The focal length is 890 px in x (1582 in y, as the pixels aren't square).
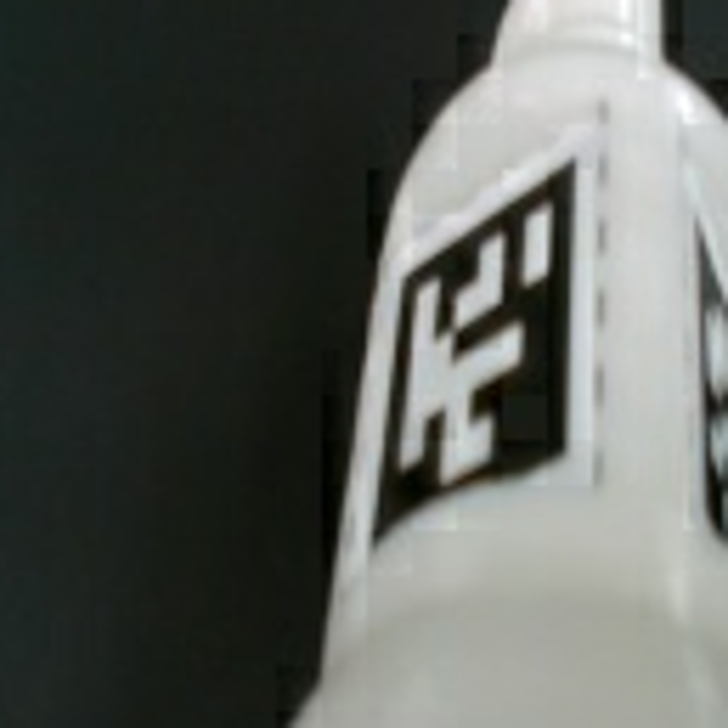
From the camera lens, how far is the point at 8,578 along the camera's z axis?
0.166 m

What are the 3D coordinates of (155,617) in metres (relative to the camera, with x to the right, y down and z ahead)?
(-0.037, 0.026, 0.163)

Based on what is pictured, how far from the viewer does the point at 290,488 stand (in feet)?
0.546

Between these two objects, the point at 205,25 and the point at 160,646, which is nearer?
the point at 160,646

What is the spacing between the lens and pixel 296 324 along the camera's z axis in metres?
0.172

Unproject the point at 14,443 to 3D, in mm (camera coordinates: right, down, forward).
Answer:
(-63, 8, 170)

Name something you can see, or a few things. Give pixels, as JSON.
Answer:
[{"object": "bulb", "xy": [533, 544]}]

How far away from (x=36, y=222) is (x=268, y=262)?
43 millimetres

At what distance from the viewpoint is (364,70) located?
0.181 meters

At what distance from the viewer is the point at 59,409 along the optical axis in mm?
171

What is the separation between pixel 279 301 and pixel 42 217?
45 mm

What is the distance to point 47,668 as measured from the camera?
16.3 centimetres

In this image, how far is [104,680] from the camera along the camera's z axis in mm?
162

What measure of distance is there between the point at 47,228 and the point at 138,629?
47 millimetres

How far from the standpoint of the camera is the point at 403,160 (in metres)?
0.177

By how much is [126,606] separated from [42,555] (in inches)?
0.63
